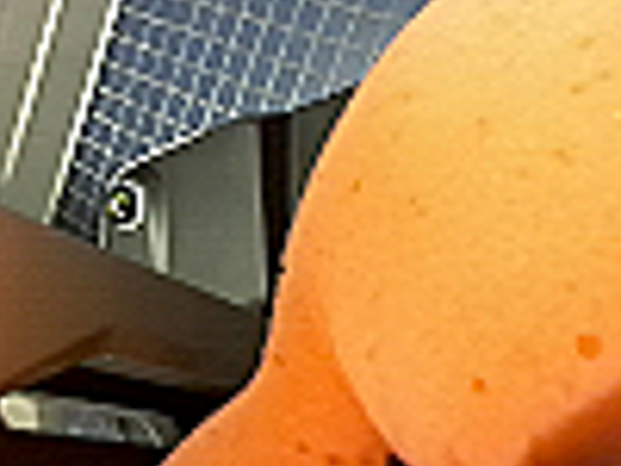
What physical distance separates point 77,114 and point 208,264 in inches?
27.04

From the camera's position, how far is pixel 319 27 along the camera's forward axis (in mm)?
811

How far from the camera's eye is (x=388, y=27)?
2.465ft

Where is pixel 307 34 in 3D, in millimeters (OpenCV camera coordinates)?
(-3, -301, 821)

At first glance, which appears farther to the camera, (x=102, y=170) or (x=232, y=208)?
(x=102, y=170)

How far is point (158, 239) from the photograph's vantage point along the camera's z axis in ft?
1.898

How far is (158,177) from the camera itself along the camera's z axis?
58.9 centimetres

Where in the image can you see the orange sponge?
[593, 214]

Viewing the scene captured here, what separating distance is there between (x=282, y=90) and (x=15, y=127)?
494 mm

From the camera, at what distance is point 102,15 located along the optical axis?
3.392 ft

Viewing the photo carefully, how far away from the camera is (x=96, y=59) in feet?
3.458

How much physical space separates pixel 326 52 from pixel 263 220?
396 mm

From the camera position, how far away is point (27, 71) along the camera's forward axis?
96.3 cm

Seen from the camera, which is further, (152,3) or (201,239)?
(152,3)

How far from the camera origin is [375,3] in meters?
0.762

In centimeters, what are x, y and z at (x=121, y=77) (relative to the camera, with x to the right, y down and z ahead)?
(-35.2, -29.1, 104.2)

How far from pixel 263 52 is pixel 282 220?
436 mm
